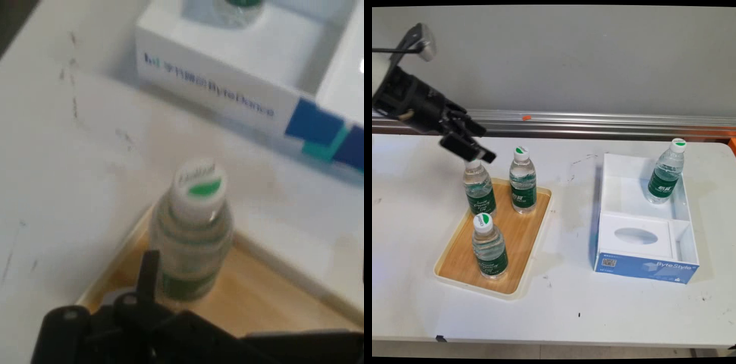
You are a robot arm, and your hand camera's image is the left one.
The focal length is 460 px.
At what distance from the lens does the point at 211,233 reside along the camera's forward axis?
288 mm

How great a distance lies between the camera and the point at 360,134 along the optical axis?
0.44m

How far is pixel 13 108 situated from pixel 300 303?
364 millimetres

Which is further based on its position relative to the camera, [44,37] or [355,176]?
[44,37]

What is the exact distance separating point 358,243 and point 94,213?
0.869 ft

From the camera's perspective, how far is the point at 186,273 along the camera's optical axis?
0.32m

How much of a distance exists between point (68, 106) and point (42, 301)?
0.22m

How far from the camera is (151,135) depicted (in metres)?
0.51

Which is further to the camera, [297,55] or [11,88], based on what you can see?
[297,55]

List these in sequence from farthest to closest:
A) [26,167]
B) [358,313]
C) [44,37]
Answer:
[44,37] → [26,167] → [358,313]

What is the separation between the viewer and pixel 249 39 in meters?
0.57

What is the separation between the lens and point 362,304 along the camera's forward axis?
0.43m

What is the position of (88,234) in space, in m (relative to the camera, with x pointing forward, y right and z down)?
(0.446, -0.090, 0.051)

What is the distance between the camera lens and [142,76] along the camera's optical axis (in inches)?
20.98

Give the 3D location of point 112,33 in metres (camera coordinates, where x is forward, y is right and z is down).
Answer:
(0.569, -0.086, -0.184)

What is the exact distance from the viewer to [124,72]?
1.781ft

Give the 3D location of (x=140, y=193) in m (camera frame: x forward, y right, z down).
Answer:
(0.471, -0.043, 0.012)

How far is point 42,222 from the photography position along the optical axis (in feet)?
1.47

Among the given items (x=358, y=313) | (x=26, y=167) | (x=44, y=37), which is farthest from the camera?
(x=44, y=37)

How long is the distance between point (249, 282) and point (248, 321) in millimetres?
35

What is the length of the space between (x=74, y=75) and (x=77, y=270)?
9.25 inches

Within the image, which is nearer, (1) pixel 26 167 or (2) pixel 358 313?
(2) pixel 358 313

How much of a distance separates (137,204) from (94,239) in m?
0.06
